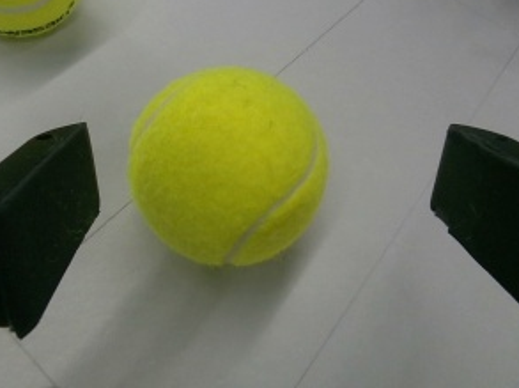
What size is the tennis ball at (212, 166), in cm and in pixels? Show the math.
True size ≈ 5.9 cm
Endpoints: (130, 166), (326, 166)
Size in the image = 326 - 130 = 196 px
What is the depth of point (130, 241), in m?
0.15
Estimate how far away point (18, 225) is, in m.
0.07
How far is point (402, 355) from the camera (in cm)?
14.3
